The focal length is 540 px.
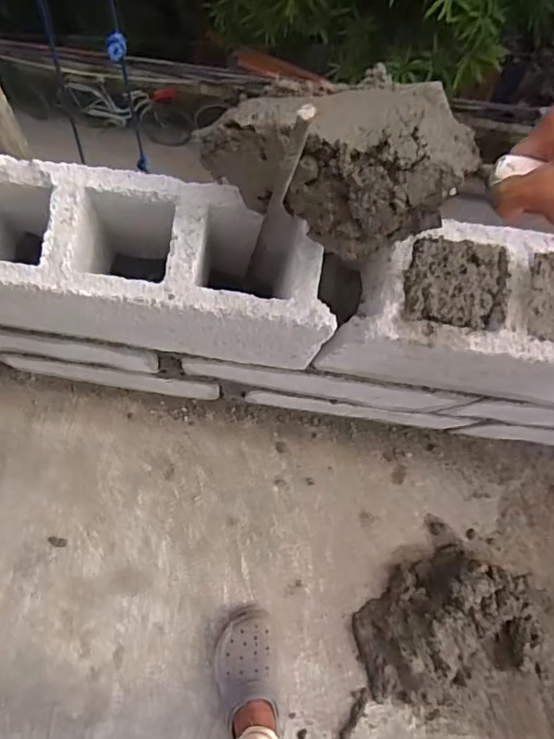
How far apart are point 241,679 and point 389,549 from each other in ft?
1.24

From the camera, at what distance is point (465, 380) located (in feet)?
2.08

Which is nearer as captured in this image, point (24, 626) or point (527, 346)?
point (527, 346)

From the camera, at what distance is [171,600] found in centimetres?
101.1

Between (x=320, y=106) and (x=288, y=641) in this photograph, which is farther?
(x=288, y=641)

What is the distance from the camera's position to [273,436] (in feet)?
3.59

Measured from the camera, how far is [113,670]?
978 mm

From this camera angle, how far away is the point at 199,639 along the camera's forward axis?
100.2cm

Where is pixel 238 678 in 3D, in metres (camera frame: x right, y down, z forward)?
(-0.076, 0.562, 0.954)

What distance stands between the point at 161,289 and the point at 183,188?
0.10 m

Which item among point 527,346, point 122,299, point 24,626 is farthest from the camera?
point 24,626

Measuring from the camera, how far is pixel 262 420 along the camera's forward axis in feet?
3.59

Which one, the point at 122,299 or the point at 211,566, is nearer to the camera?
the point at 122,299

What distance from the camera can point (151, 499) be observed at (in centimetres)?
103.2

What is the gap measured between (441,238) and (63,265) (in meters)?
0.34

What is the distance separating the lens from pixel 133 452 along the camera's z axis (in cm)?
104.1

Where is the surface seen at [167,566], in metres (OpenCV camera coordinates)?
(-0.219, 0.386, 1.021)

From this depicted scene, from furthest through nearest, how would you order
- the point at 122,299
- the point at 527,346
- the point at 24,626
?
the point at 24,626, the point at 527,346, the point at 122,299

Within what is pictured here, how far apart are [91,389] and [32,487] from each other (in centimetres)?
22.5

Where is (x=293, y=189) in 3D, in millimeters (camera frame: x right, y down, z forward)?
(8, -132, 416)

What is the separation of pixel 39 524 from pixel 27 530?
0.03 metres

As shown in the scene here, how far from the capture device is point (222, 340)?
0.56 meters

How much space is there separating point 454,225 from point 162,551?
0.80 metres
